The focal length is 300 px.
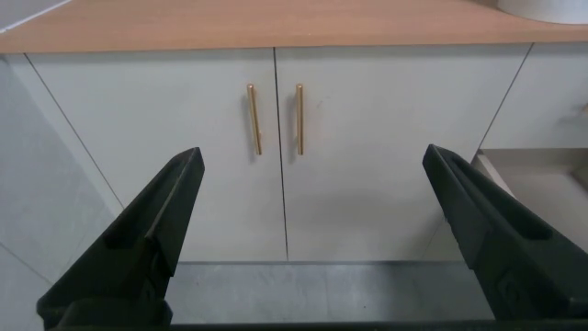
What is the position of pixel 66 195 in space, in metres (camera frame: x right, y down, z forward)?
(-0.452, 0.055, 0.615)

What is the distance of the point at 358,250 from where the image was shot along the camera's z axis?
0.867 m

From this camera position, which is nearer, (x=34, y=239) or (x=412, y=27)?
(x=412, y=27)

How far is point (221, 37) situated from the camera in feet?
1.464

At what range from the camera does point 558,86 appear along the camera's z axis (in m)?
0.507

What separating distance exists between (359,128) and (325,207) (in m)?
0.241

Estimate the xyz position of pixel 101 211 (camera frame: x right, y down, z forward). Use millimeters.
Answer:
(-442, 102, 713)

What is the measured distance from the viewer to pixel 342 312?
0.898m

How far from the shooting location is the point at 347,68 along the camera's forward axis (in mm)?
486

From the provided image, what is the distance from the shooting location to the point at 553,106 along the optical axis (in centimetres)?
53.4

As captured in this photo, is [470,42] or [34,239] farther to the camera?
[34,239]

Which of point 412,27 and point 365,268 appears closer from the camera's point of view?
point 412,27

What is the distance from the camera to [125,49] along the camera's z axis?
46.4 centimetres

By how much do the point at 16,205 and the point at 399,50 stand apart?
0.680 m

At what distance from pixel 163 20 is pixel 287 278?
79.7 cm

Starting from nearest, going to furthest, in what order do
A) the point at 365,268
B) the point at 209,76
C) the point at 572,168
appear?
the point at 209,76 < the point at 572,168 < the point at 365,268

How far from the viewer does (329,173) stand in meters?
0.655

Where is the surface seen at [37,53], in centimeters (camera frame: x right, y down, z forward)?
(-39.7, -18.1, 47.9)

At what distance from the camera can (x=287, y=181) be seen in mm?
674

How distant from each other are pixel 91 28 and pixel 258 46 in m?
0.261

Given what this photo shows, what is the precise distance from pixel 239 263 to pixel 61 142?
2.055ft

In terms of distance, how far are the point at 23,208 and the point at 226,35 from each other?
0.462 meters

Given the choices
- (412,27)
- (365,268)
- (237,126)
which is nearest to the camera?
(412,27)
